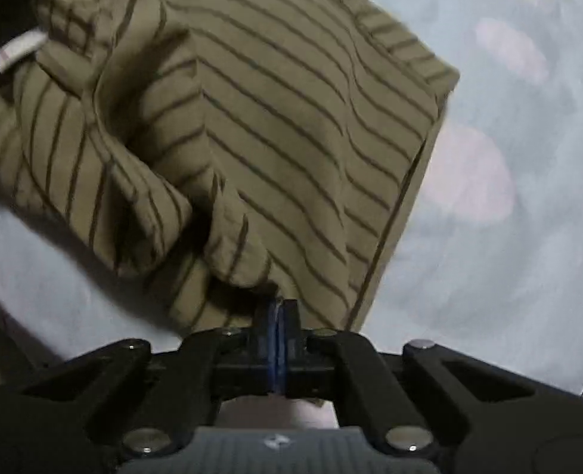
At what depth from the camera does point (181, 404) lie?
0.065 metres

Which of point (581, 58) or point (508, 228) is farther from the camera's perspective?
point (581, 58)

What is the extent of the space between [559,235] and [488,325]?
0.080 m

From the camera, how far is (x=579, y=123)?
0.274 meters

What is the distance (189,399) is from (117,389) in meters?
0.015

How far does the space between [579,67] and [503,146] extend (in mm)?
172

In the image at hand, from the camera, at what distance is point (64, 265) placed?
0.558 ft

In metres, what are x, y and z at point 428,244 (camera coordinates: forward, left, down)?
(0.205, -0.065, 0.004)

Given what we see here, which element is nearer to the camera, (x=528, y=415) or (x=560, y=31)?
(x=528, y=415)

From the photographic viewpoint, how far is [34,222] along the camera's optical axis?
0.571 feet

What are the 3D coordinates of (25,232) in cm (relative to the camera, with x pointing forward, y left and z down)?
(17.2, 11.7, 0.0)

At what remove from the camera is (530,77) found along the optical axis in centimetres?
28.5

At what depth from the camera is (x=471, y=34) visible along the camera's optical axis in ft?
0.958

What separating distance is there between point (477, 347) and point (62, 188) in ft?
0.622

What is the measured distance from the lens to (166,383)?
71 mm

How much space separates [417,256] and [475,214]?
45 mm

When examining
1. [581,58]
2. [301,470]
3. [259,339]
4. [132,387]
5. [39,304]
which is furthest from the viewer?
[581,58]

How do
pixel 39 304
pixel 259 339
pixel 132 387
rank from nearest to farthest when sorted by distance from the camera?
pixel 132 387 < pixel 259 339 < pixel 39 304

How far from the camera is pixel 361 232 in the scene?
19.1 cm

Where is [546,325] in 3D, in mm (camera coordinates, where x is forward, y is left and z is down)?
(198, -129, 47)

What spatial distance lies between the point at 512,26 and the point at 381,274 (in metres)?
0.274

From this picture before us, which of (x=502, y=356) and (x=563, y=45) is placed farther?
(x=563, y=45)

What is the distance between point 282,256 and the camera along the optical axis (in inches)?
6.72
